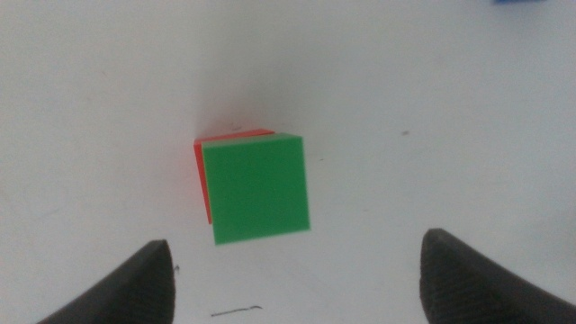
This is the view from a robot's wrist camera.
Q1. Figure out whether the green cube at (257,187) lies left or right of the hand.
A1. Left, as far as I can tell.

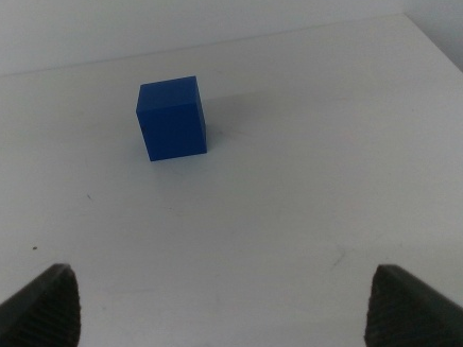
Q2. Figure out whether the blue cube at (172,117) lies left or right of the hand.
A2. Left, as far as I can tell.

